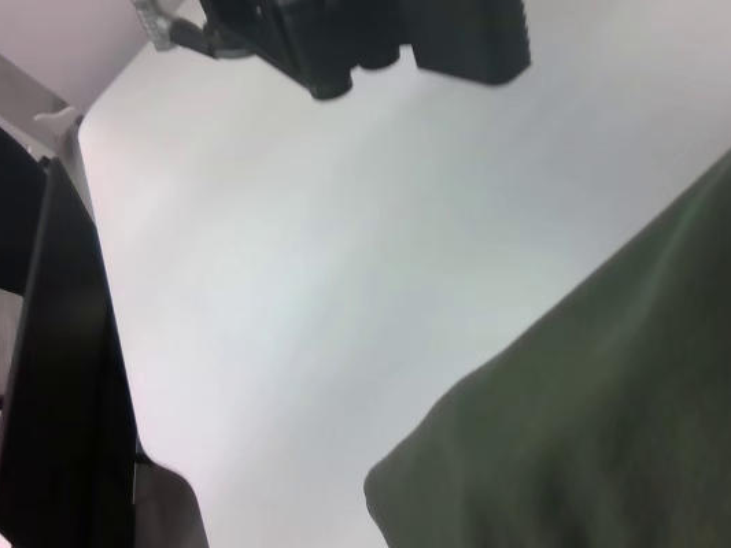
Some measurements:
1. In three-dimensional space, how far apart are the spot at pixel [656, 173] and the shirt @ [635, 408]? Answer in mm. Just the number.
110
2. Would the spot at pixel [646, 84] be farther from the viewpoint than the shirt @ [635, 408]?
yep
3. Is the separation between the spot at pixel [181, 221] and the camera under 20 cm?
nope
